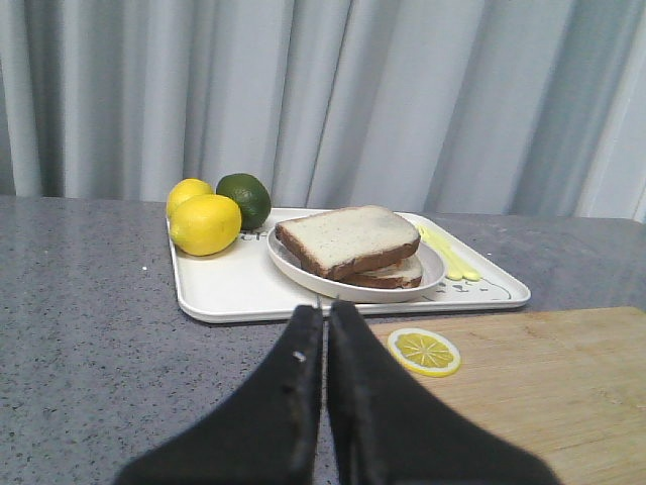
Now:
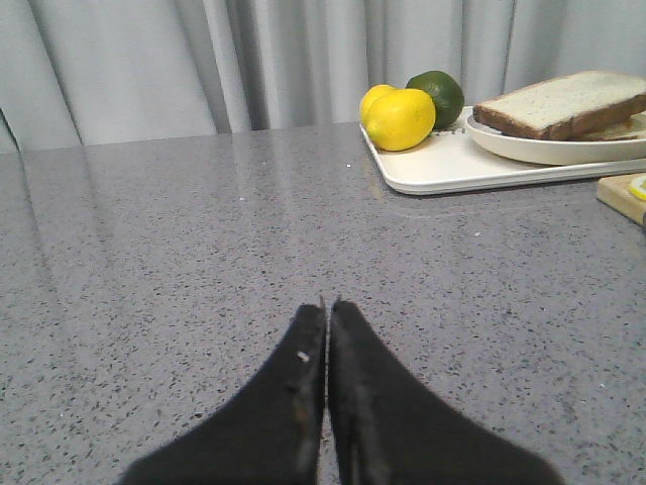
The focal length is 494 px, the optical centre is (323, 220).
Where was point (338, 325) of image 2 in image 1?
on the gripper
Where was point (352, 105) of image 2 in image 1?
[163, 182]
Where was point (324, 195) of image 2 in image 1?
[109, 312]
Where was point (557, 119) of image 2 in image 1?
[342, 259]
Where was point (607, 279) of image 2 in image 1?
hidden
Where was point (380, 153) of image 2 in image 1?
[181, 257]
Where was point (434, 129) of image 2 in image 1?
[241, 231]
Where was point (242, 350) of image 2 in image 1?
out of view
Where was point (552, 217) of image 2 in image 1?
hidden
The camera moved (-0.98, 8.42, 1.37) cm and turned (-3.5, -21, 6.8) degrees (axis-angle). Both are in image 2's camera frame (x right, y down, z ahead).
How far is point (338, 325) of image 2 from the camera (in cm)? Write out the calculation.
In image 1: it moves with the camera, so can't triangulate
Depth by eye ≈ 10.6 cm
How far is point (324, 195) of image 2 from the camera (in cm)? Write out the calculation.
In image 1: (109, 312)
Lens distortion: small
Corrected for the turn = (109, 312) rotated by (3.5, 21, -6.8) degrees = (312, 287)
Disparity in y = 287 - 195 = 92 px
Pixels from centre = 287 - 220 = 67 px
Depth = (focal length * move down - pixels from centre * move ahead) / disparity = (494 * 8.42 - 67 * 1.37) / 92 = (4159.48 - 91.79) / 92 = 4067.69 / 92 = 44.2 cm
